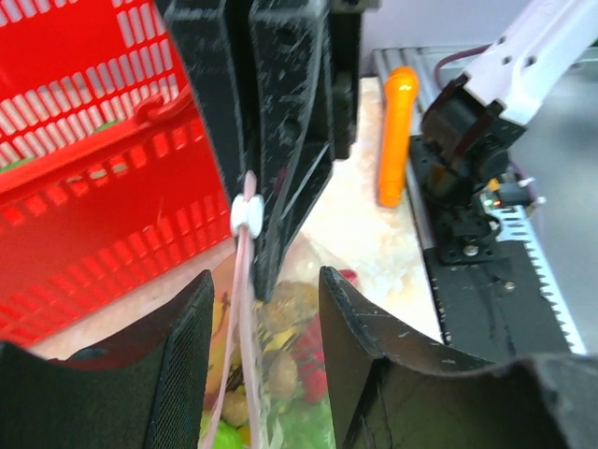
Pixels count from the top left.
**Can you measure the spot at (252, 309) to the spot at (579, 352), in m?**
0.386

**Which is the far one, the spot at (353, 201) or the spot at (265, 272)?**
spot at (353, 201)

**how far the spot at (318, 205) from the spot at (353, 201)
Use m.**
0.045

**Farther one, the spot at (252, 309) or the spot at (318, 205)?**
spot at (318, 205)

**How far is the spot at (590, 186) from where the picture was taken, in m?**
0.534

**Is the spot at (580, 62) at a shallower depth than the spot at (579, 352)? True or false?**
false

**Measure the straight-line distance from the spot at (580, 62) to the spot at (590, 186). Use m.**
0.277

